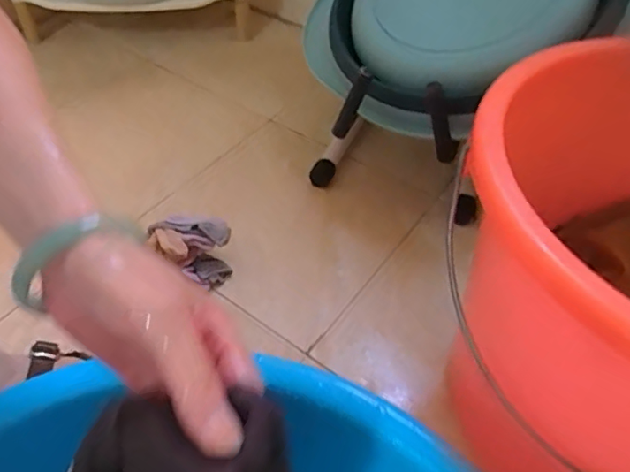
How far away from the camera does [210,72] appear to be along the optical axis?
936 mm

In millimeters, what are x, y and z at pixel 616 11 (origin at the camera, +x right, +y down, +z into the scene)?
(358, -267, 629)

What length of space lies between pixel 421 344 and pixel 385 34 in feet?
1.181

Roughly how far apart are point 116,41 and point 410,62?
656 millimetres

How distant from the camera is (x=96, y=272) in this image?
23.7 centimetres

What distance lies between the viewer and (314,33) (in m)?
0.699

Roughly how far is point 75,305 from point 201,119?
645 millimetres

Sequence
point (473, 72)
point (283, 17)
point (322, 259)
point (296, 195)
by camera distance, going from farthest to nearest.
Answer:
point (283, 17) → point (296, 195) → point (322, 259) → point (473, 72)

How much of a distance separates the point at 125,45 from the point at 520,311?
0.888 metres

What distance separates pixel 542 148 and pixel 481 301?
0.588ft

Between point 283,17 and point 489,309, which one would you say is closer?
point 489,309

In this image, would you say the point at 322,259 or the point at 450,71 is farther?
the point at 322,259

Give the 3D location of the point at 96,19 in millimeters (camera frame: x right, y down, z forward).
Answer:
(-440, -436, 1026)

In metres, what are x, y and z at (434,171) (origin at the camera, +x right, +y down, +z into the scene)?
(0.167, -0.093, 0.749)

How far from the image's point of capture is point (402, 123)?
60.9 centimetres

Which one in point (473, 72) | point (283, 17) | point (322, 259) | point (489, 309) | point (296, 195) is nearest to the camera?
point (489, 309)

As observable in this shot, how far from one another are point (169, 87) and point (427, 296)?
0.587 meters

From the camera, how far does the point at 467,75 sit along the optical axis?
1.803 ft

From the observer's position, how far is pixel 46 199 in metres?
0.257

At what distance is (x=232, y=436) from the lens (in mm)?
220

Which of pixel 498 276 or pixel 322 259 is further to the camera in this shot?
pixel 322 259

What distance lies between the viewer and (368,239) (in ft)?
2.229

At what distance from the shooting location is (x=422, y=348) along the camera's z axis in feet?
1.907
